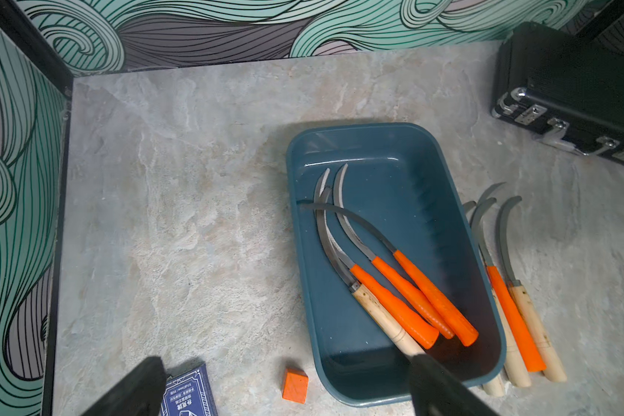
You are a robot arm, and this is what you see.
Q1. What's the forward offset of the dark teal storage box at pixel (389, 150) from the fingertips along the tool axis (cm)? A rough figure will do.
A1. 38 centimetres

Q2. Must the end effector translate rightward to align with the dark teal storage box at pixel (389, 150)? Return a boolean.
A2. true

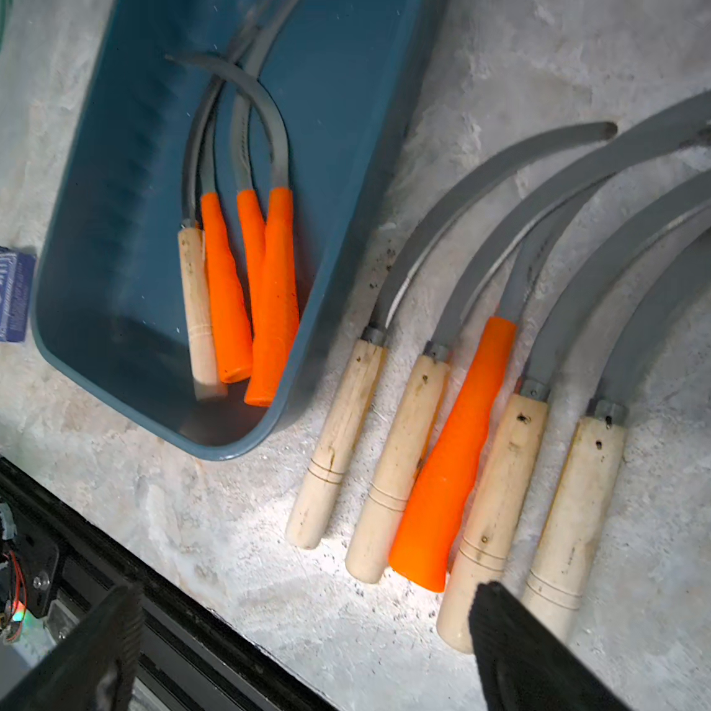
Q3. What's the forward offset of the orange handle at pixel (452, 465) from the fingertips along the tool axis (cm)? A rough figure will do.
A3. 12 centimetres

Q4. Must the end effector translate rightward to align with the orange handle at pixel (452, 465)? Return a boolean.
A4. true

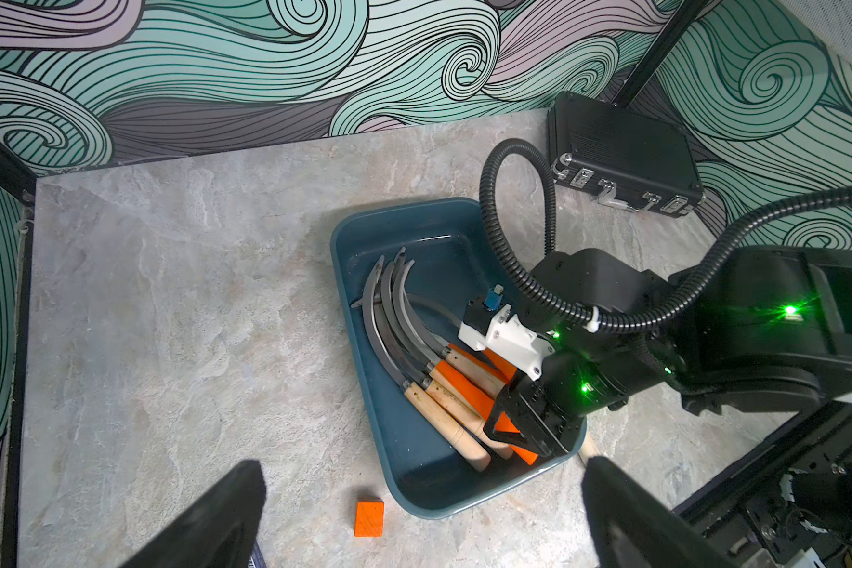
Q5. What's the forward offset of the small orange cube at pixel (367, 518) from the fingertips along the tool axis (cm)? A rough figure will do.
A5. 14 centimetres

Q6. Must the end effector translate rightward to align with the small orange cube at pixel (367, 518)? Return a boolean.
A6. false

